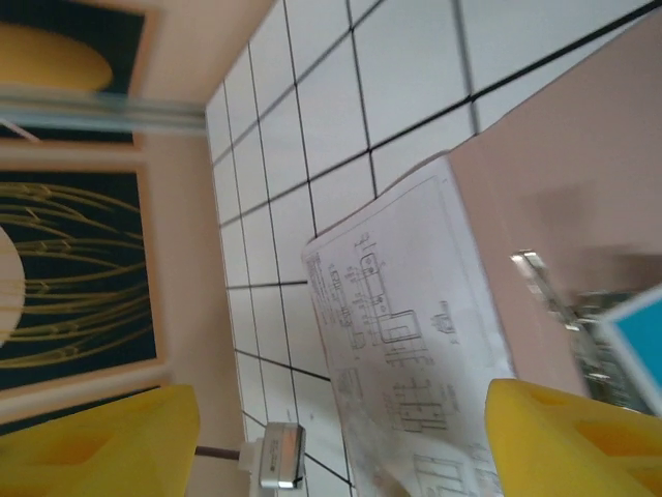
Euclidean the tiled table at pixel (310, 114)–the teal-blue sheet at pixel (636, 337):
12 in
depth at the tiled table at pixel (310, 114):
15 in
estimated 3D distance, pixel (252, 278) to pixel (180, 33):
12 in
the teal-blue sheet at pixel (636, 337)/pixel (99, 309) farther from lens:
pixel (99, 309)
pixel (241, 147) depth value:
22 in
